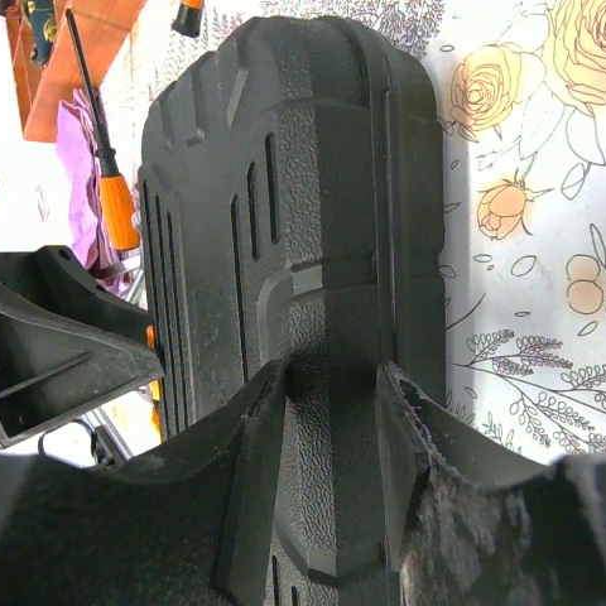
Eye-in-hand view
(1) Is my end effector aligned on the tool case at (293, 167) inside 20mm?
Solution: No
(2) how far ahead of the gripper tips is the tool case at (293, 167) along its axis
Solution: Around 36mm
